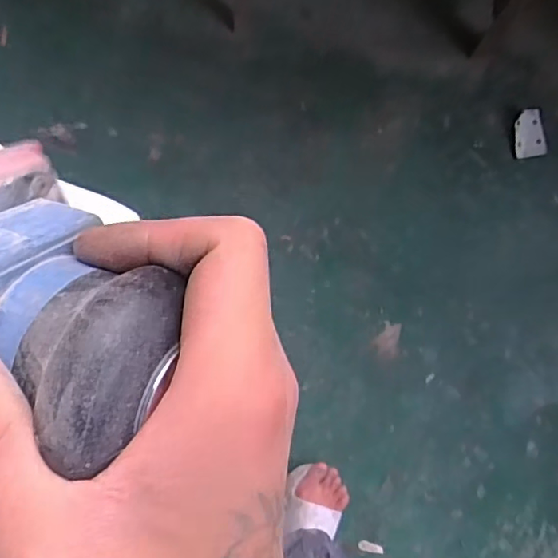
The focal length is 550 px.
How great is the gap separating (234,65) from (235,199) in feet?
0.888

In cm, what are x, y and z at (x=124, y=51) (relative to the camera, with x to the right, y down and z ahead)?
(-29.3, -43.1, 104.7)

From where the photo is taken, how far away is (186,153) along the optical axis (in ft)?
3.423

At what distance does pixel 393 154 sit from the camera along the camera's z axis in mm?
1119

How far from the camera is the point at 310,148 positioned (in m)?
1.087

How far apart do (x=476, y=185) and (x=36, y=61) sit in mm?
890

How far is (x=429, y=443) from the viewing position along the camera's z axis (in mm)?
1077

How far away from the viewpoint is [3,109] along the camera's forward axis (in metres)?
1.019

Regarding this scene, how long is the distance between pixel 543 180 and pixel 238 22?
26.83 inches

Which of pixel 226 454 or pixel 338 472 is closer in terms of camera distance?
pixel 226 454

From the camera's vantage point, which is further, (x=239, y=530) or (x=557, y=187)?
(x=557, y=187)

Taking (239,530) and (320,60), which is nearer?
(239,530)

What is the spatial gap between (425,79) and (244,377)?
1094 mm

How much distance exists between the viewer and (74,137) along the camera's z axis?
1034 mm

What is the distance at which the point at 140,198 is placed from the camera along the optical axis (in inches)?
40.48

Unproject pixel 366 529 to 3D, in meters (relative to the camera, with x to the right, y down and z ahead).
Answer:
(0.171, 0.492, 1.070)

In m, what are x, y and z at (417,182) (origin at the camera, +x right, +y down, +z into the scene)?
(0.281, -0.195, 1.121)

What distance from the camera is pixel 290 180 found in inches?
41.66

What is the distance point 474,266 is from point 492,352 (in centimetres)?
17.8

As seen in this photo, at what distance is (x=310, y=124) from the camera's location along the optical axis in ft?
3.585

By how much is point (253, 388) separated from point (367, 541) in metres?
1.060
